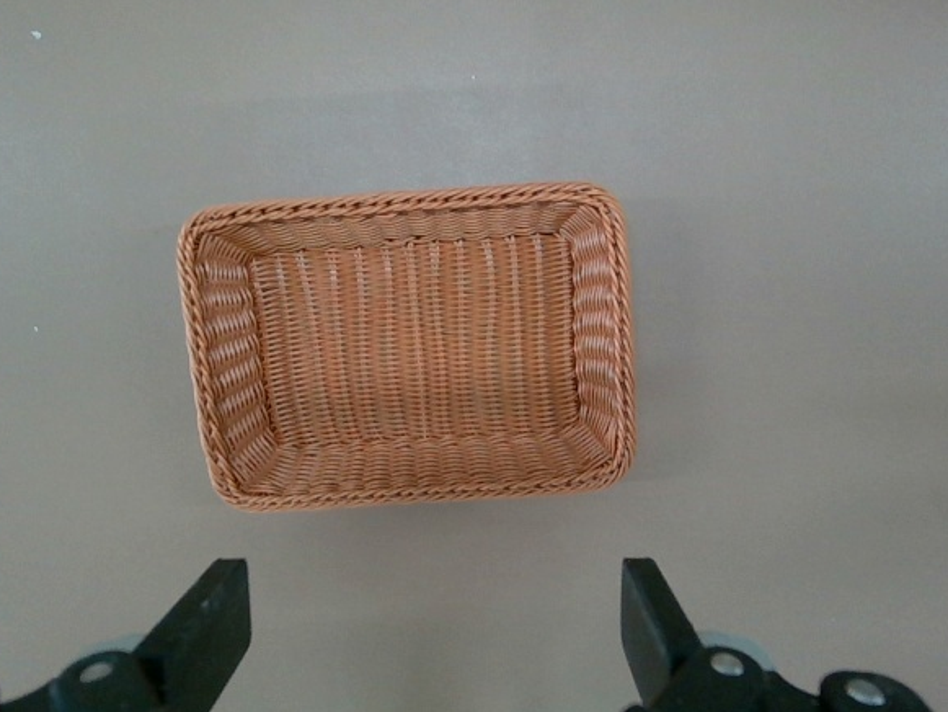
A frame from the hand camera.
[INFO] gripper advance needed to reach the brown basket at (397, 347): 0.386 m
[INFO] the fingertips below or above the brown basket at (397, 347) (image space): below
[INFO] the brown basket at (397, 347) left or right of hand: left
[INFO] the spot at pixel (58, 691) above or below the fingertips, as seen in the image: below
